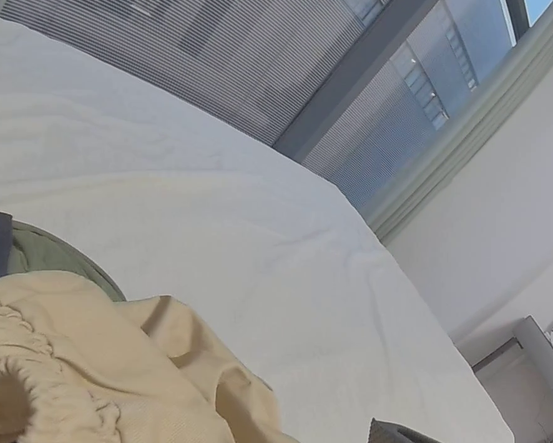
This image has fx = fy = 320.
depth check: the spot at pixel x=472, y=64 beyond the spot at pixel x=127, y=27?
Yes

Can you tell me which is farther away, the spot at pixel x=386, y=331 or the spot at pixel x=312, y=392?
The spot at pixel x=386, y=331

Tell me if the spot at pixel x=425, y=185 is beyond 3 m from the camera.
No

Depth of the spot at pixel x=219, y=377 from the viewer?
~0.178 m

